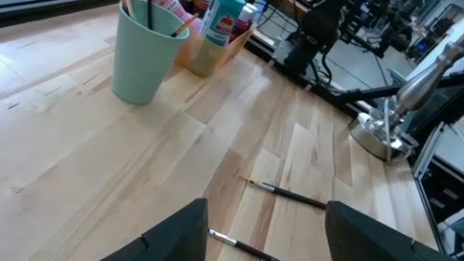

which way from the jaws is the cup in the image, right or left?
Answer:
left
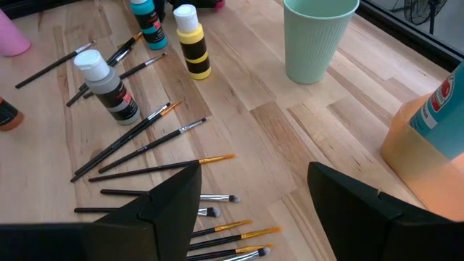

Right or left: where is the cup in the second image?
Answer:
right
